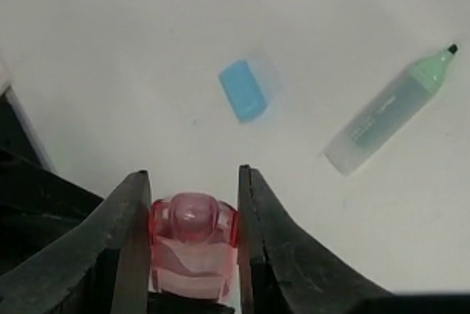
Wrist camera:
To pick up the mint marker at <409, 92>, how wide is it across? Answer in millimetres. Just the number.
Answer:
23
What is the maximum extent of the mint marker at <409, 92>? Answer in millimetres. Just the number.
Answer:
104
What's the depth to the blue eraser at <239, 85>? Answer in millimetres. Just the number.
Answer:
439
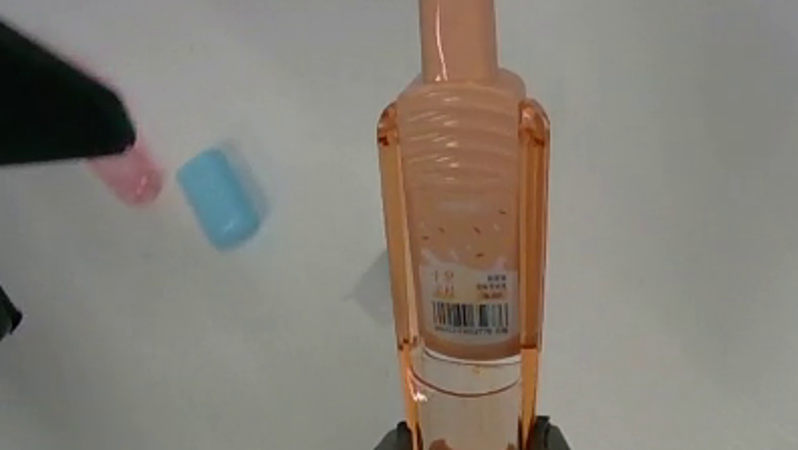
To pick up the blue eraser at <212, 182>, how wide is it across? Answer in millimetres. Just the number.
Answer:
25
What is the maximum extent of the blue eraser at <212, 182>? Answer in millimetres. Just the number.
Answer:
42
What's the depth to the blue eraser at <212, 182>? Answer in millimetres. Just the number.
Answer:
342
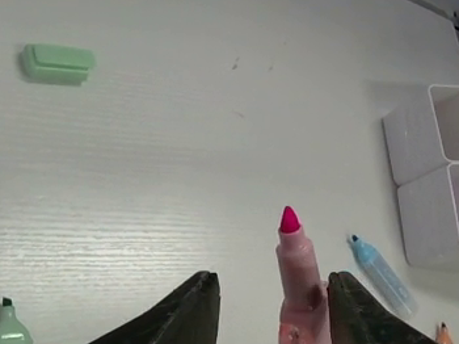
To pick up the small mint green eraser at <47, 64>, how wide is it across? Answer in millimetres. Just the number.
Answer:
26
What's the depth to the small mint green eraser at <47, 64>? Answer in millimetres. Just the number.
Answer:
343
